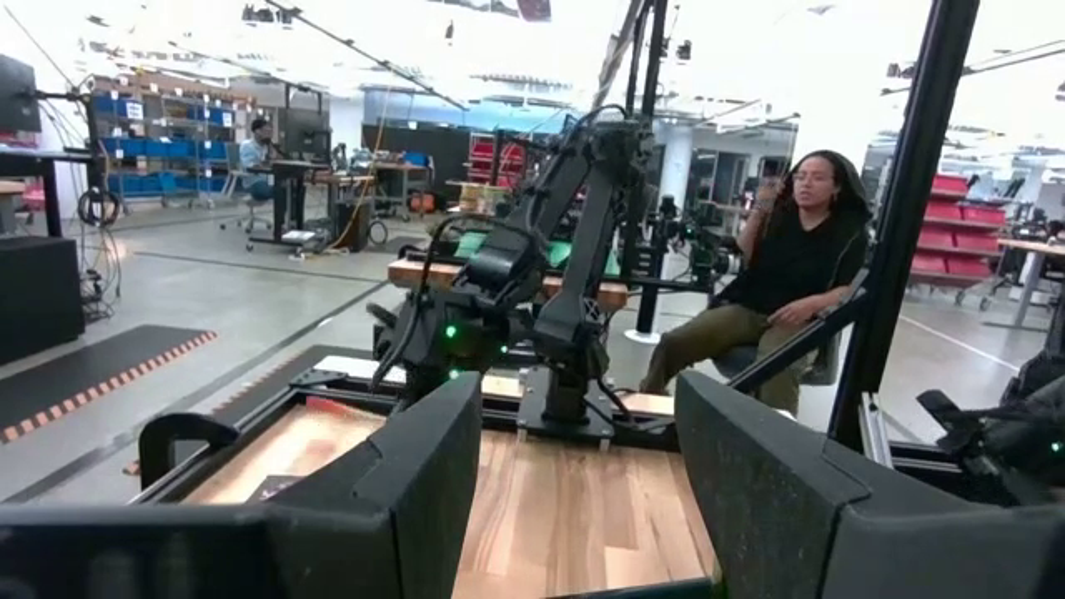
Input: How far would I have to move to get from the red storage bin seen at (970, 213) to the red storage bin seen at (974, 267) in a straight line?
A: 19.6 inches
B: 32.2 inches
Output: A: 19.6 inches
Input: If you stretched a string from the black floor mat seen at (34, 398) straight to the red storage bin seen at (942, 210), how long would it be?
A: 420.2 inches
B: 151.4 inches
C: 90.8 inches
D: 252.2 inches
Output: D: 252.2 inches
